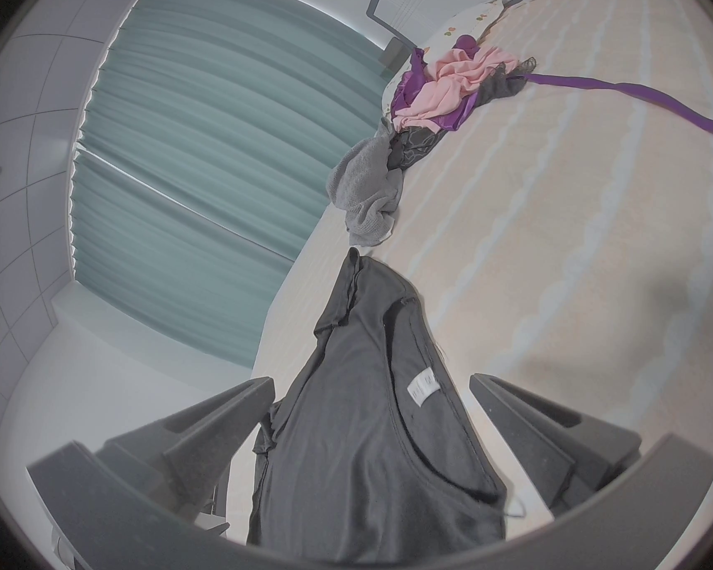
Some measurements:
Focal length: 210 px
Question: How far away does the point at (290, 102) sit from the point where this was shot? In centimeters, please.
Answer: About 111 cm.

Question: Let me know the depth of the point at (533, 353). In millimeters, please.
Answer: About 106 mm.

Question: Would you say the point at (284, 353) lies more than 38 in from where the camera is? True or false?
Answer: False.

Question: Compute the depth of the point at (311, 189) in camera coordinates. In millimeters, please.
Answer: About 1470 mm.

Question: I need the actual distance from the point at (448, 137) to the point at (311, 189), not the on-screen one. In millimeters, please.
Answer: About 1336 mm.

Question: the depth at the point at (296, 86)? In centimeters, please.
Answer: About 106 cm.

